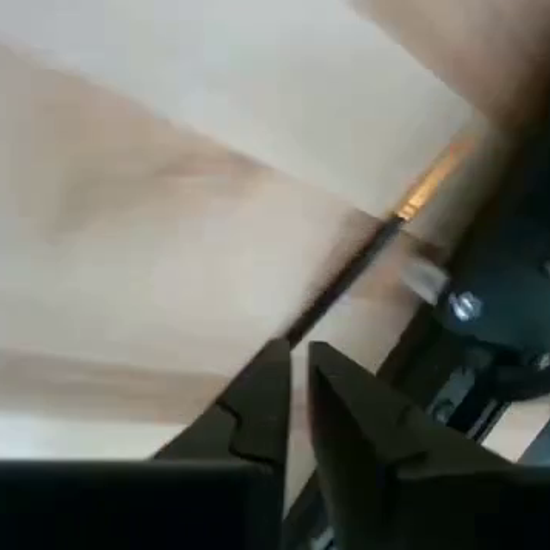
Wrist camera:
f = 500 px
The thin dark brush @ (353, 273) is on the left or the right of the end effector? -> right
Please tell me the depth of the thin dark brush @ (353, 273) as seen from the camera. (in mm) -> approximately 170 mm
